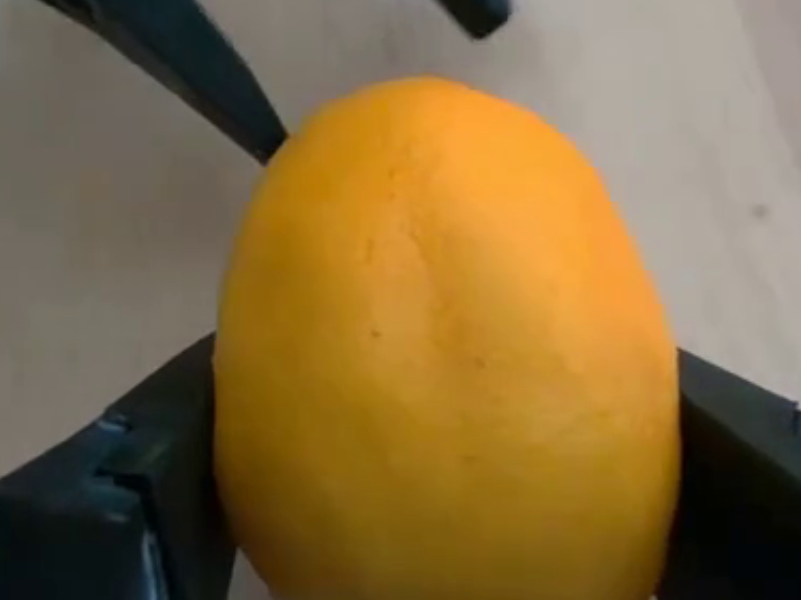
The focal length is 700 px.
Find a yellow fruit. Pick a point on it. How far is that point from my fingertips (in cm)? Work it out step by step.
Where the fingertips would meet: pixel (419, 361), depth ≈ 10.9 cm
Yellow fruit: pixel (446, 352), depth ≈ 6.9 cm
Ahead = object depth − fingertip depth = 6.9 − 10.9 = -4.0 cm
Right of the fingertips ≈ -0.1 cm
Down from the fingertips ≈ -0.8 cm
Straight-line distance = √(ahead² + right² + down²) = √((-4.0)² + (-0.1)² + (-0.8)²) = 4.1 cm
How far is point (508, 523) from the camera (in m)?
0.065
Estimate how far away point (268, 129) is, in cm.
11.3
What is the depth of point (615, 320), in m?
0.072
